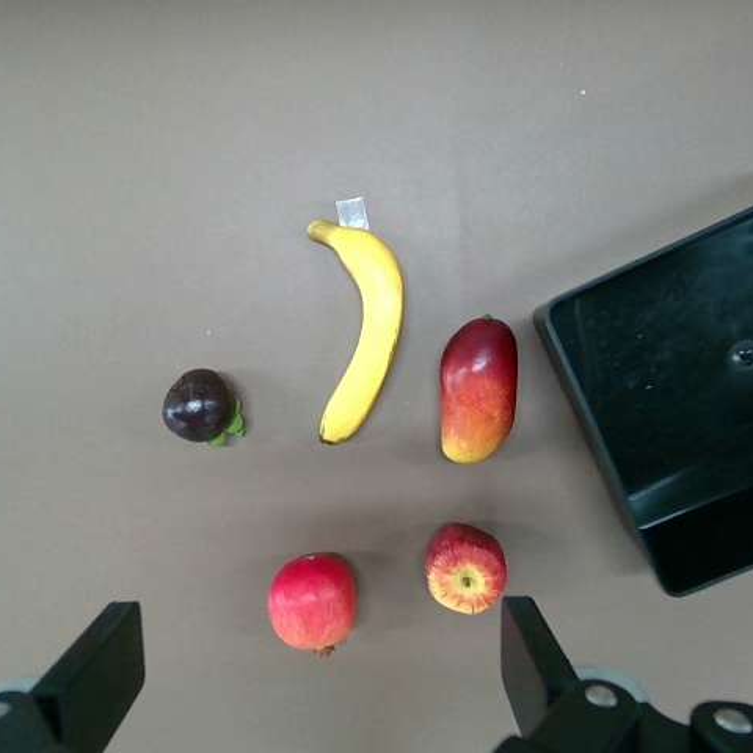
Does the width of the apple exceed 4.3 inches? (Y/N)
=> N
